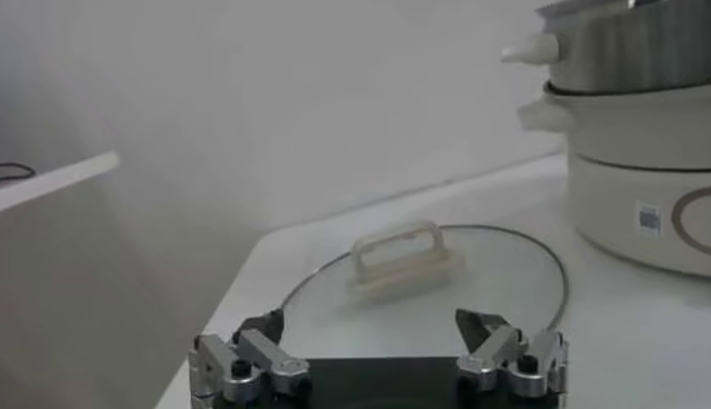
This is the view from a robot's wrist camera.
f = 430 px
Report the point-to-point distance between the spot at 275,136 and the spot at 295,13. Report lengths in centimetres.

Approximately 18.5 cm

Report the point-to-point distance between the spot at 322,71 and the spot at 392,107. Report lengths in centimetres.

Approximately 12.0 cm

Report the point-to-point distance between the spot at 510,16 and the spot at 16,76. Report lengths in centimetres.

Approximately 77.3 cm

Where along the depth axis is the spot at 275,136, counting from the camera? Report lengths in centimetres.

Approximately 69.9 cm

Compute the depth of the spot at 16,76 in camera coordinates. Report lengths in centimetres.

Approximately 68.4 cm

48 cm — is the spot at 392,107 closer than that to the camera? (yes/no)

No

